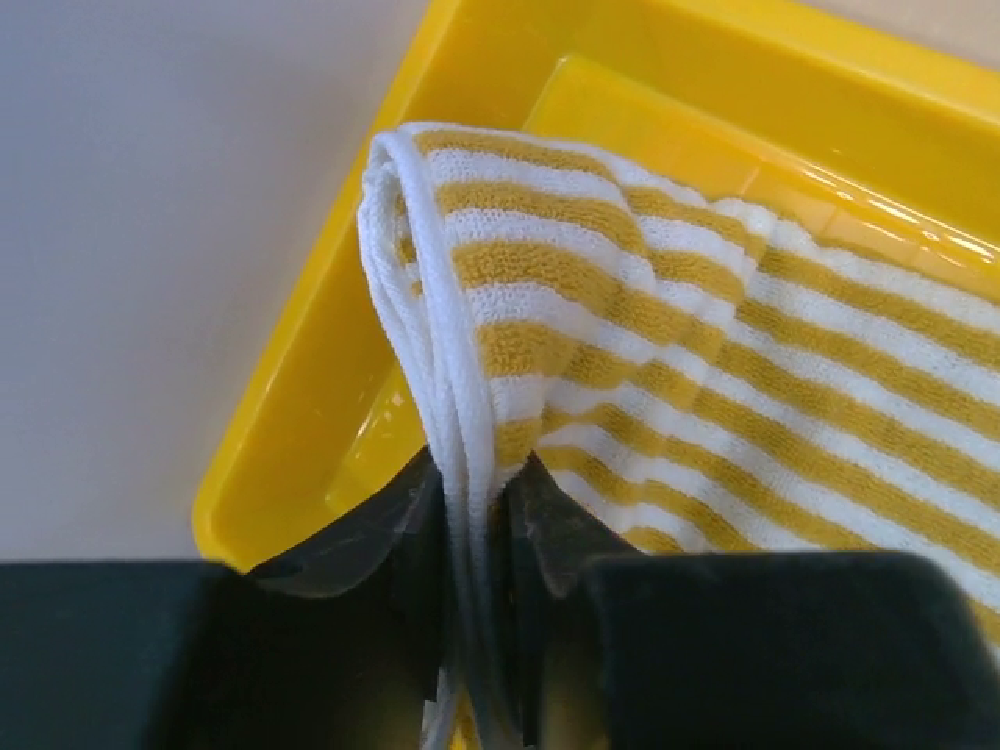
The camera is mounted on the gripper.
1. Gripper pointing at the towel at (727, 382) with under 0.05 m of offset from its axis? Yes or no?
no
